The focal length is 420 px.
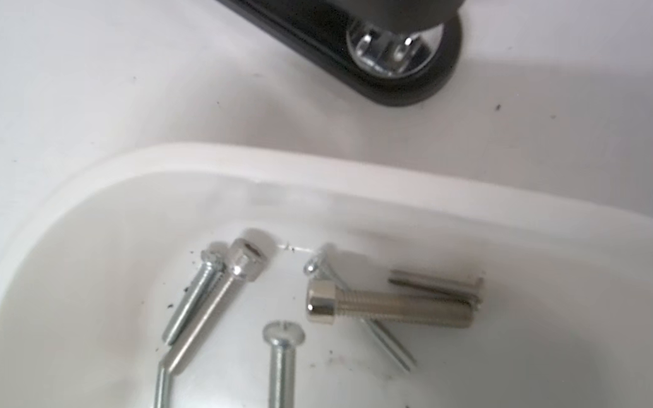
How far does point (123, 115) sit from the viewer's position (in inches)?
5.96

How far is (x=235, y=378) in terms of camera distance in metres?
0.138

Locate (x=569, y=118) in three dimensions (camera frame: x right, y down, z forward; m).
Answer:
(0.071, -0.024, 0.139)

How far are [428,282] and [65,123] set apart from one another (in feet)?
0.469

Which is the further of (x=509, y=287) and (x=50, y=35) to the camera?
(x=50, y=35)

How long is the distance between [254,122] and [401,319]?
77 mm

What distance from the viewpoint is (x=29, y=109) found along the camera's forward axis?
155mm

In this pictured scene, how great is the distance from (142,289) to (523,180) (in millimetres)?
124

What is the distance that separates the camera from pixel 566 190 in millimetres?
137

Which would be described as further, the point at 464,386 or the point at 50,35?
the point at 50,35

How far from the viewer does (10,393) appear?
0.302 ft

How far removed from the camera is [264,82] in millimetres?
148

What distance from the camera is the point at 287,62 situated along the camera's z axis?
0.148 m

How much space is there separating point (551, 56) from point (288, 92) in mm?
81

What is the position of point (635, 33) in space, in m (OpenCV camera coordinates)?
(0.089, -0.047, 0.140)

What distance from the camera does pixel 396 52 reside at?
0.446 feet

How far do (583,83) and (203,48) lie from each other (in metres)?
0.122

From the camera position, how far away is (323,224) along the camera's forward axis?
0.457ft

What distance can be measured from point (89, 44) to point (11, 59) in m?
0.037

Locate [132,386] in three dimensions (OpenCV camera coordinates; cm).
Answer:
(-6.6, 5.8, 13.5)
